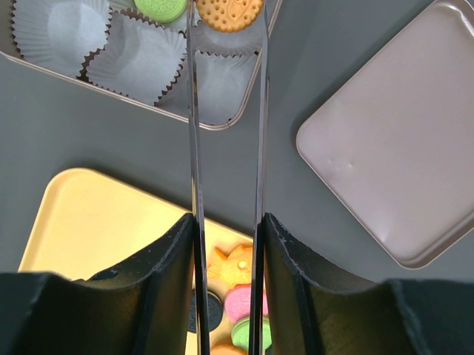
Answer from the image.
Q: Which direction, right or left, gets the tray located at (389, 143) over to the pink cookie located at (238, 299)?
A: left
Q: To place the pink cookie located at (238, 299) at the tray located at (389, 143), would a person move it down or up in the picture?
A: up
